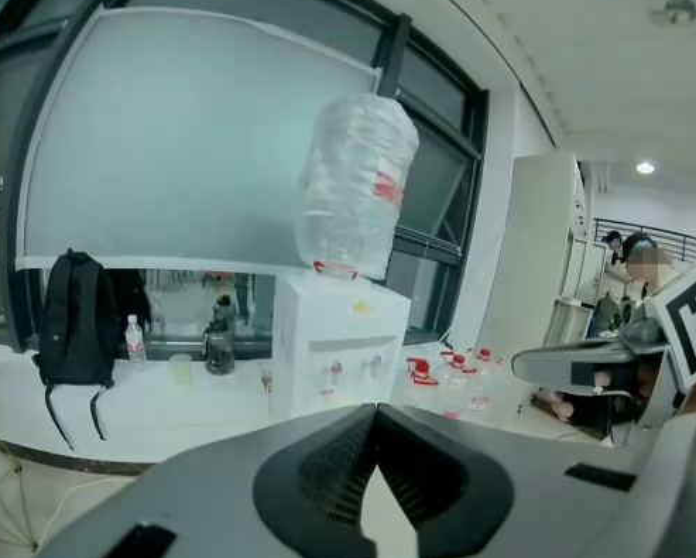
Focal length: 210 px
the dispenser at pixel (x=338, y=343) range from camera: 19.3in
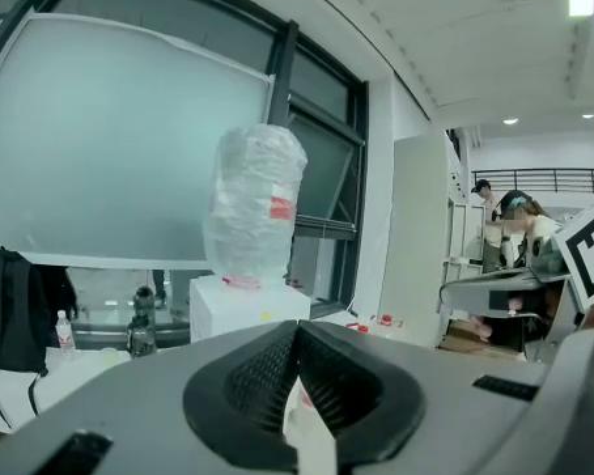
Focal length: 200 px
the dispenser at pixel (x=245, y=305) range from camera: 18.6in
